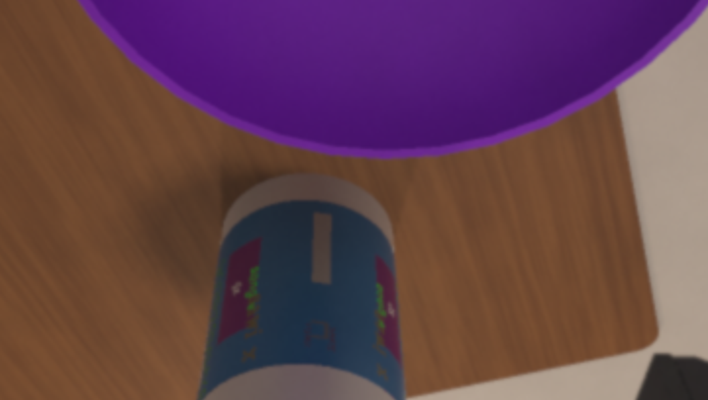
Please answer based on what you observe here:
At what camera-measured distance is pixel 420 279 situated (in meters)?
0.358

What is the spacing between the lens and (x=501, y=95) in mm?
252

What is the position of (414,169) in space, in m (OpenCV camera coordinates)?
(0.022, -0.011, 0.321)

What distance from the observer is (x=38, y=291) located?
36.0 centimetres

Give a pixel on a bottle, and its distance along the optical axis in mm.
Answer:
(301,389), 248 mm

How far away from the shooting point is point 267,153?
12.41 inches

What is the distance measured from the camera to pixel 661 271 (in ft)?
1.183

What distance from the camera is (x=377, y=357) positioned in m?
0.269

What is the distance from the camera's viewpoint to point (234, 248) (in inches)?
12.05

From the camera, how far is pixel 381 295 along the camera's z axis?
293mm
